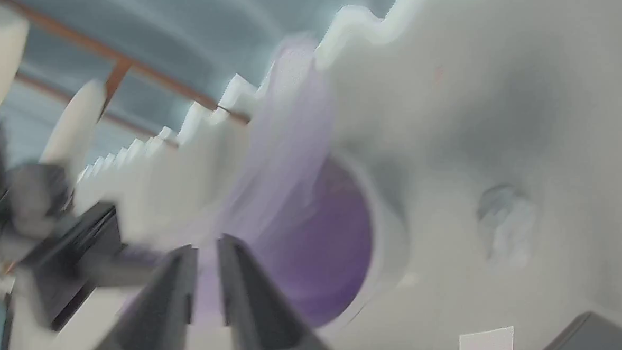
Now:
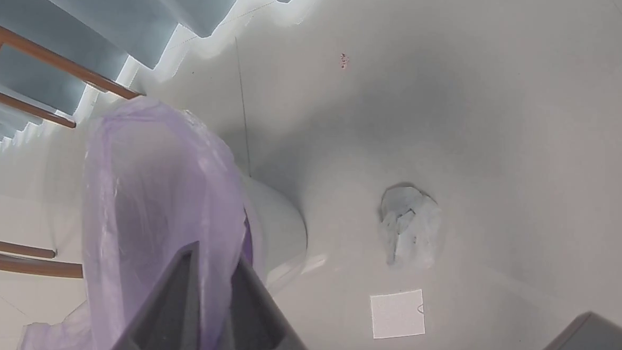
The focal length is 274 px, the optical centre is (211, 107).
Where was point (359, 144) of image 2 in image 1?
[458, 151]
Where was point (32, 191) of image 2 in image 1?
[136, 202]
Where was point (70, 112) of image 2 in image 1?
[174, 134]
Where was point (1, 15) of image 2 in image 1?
[120, 44]
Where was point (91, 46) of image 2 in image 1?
[199, 70]
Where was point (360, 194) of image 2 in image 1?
[461, 199]
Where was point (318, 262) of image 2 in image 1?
[420, 266]
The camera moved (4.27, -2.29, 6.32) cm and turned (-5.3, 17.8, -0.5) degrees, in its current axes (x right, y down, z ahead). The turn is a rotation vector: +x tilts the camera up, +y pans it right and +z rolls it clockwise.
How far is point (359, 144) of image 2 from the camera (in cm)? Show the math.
Match in image 1: (458, 151)
Lens distortion: too large to triangulate
Estimated depth ~ 42.2 cm
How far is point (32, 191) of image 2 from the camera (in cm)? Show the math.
Match in image 1: (136, 202)
Lens distortion: too large to triangulate
Estimated depth ~ 90.9 cm
